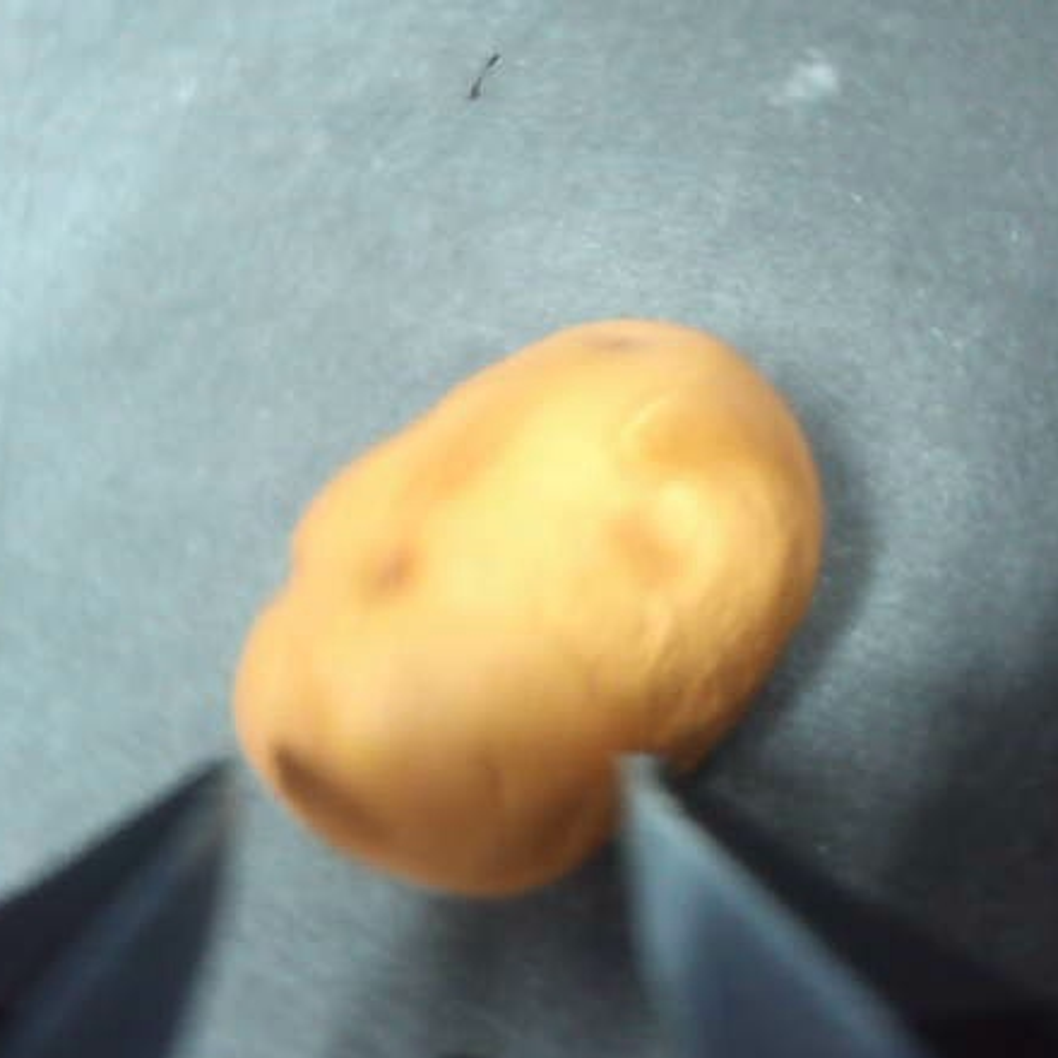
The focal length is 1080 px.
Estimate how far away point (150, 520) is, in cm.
21.5
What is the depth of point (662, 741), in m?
0.125
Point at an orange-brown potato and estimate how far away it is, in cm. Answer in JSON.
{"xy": [559, 578], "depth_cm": 12.2}
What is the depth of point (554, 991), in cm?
15.4
